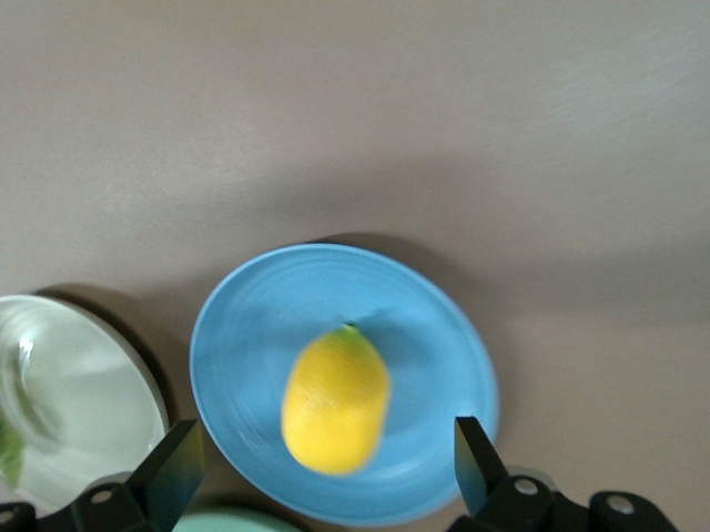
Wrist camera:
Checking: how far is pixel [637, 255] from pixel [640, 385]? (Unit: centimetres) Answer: 7.9 centimetres
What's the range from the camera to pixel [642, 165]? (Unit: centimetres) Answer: 22.1 centimetres
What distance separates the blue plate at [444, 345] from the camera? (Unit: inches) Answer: 10.3 inches
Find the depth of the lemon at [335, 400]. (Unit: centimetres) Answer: 23.5 centimetres
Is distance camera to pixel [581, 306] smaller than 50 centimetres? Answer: yes
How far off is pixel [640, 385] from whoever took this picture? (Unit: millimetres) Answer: 251 millimetres
